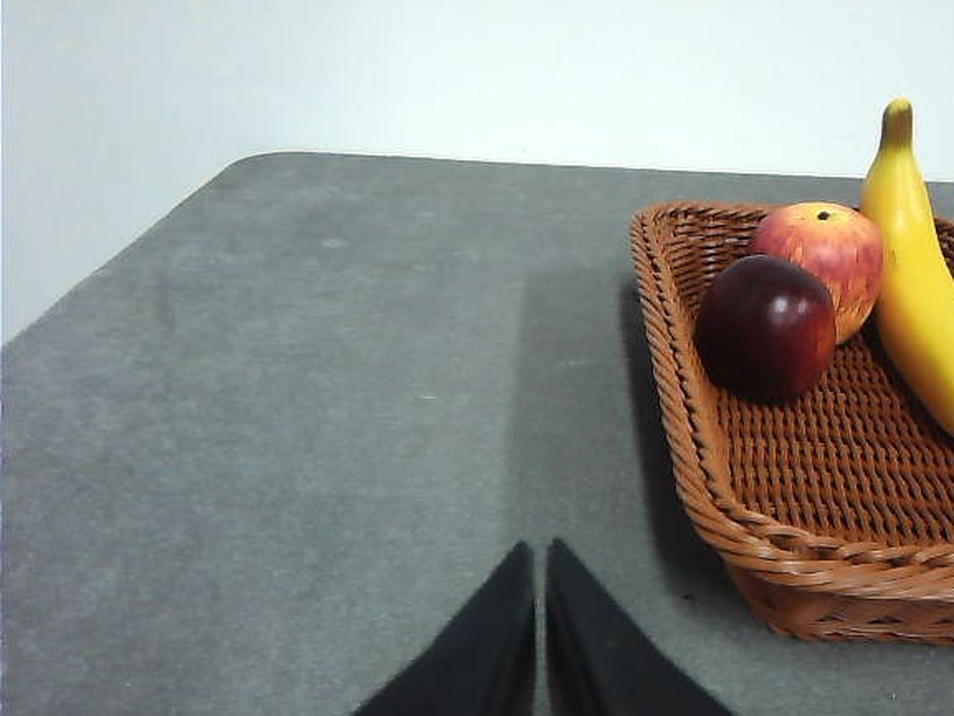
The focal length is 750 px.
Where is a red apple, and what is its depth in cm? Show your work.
Position in the image: (822, 252)
Endpoints: (784, 206), (874, 303)
Apparent span = √((874 − 784)² + (303 − 206)²) = 132 px
Physical span ≈ 6.6 cm
Depth = focal length × physical span / apparent span = 750 × 6.6 / 132 = 37.5 cm
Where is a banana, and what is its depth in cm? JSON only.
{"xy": [934, 308], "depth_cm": 36.0}
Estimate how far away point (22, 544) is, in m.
0.274
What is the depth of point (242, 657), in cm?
23.9
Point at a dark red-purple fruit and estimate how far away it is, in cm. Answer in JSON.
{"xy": [764, 328], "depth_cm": 32.8}
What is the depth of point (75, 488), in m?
0.300
